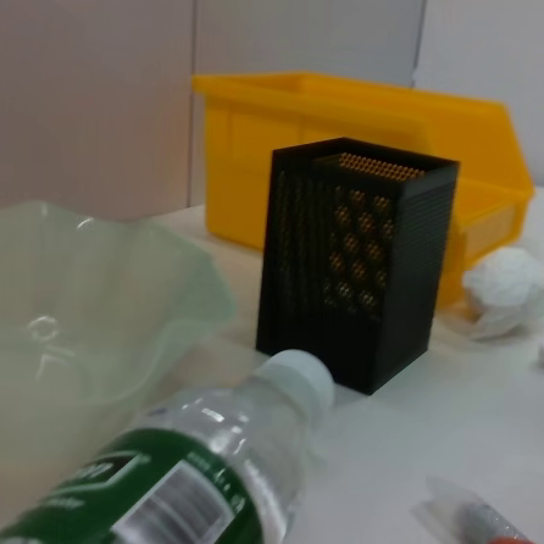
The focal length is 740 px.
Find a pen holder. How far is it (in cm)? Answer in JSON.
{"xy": [357, 264], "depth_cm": 35.0}
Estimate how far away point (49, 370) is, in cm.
36.0
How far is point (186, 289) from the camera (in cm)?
37.6
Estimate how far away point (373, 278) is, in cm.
34.7
